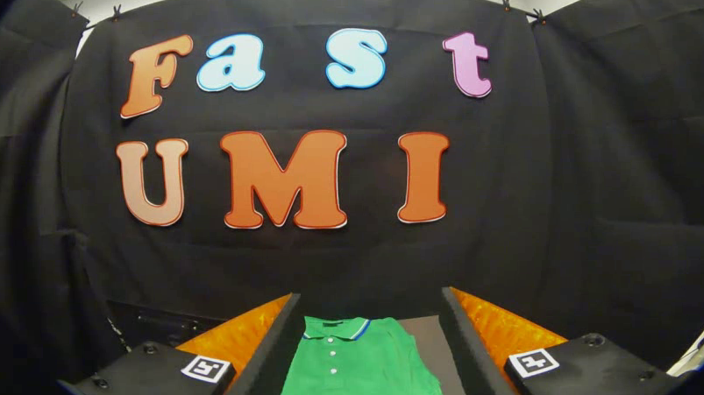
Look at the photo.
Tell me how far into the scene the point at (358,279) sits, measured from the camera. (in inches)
The camera is 35.8 inches from the point at (358,279).
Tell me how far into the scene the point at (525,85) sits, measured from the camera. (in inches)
The camera is 37.5 inches from the point at (525,85).
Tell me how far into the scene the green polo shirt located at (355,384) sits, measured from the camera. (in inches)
The camera is 14.1 inches from the green polo shirt located at (355,384).
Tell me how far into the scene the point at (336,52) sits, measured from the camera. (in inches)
The camera is 33.6 inches from the point at (336,52).
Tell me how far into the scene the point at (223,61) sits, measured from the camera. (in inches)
The camera is 31.6 inches from the point at (223,61).
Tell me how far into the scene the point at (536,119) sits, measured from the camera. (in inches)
The camera is 37.8 inches from the point at (536,119).
